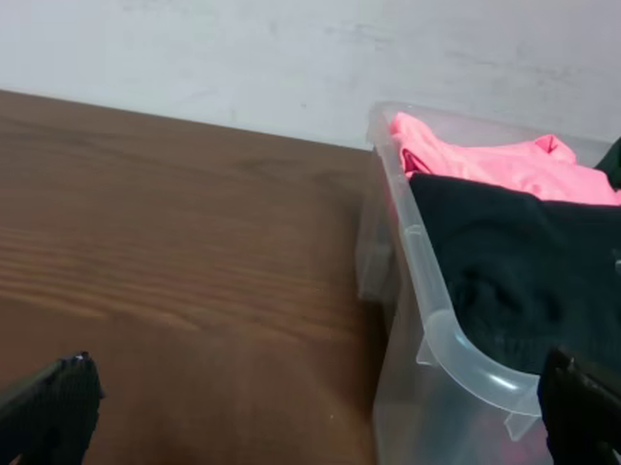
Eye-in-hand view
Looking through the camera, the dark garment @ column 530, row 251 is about 22.1 cm away.
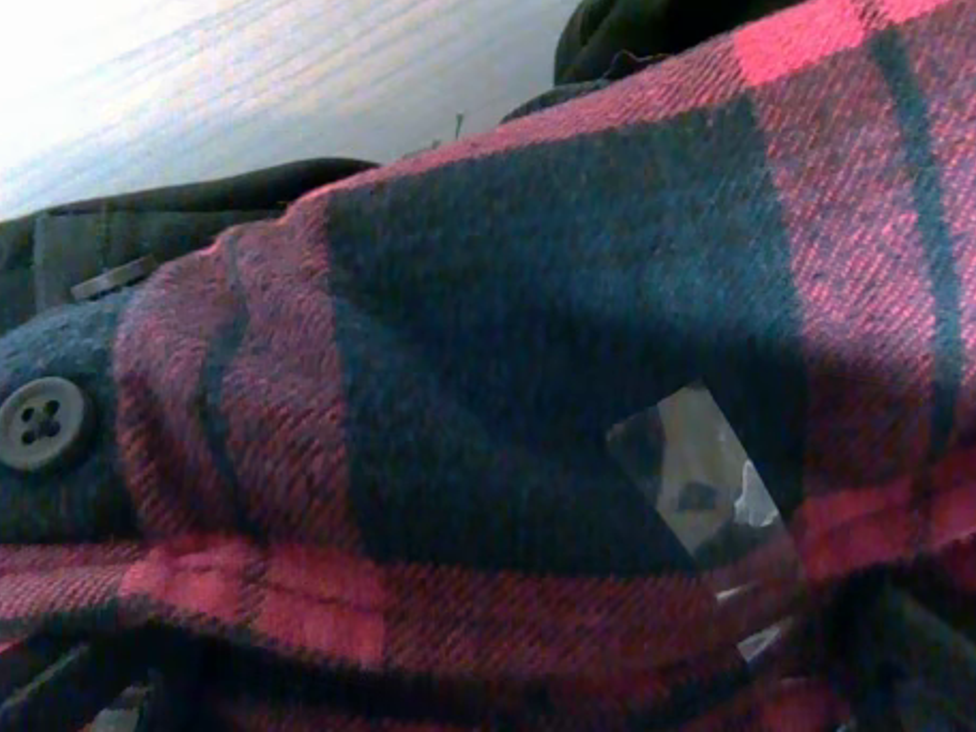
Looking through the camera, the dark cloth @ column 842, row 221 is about 6.8 cm away.
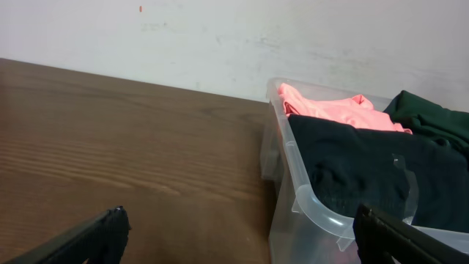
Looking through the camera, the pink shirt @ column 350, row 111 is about 32.0 cm away.
